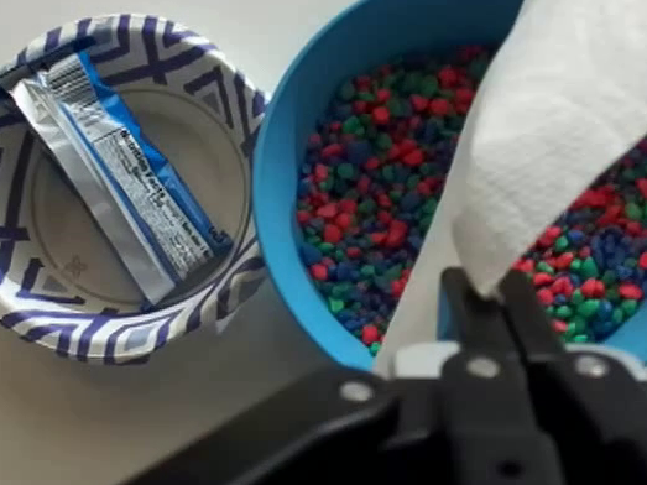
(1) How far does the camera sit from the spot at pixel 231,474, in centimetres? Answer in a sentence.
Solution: The distance between the lens and the spot at pixel 231,474 is 10.2 centimetres.
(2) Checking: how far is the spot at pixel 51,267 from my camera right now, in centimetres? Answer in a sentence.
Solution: The spot at pixel 51,267 sits 40.1 centimetres from the camera.
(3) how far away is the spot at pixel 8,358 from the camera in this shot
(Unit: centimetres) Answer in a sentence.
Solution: The depth of the spot at pixel 8,358 is 40.9 centimetres.
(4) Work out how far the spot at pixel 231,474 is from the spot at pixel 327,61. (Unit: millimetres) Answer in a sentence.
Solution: The spot at pixel 327,61 lies at a distance from the spot at pixel 231,474 of about 275 millimetres.
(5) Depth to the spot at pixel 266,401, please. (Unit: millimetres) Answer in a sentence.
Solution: The spot at pixel 266,401 lies at roughly 118 millimetres from the camera.
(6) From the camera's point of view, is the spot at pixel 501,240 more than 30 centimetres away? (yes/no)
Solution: No
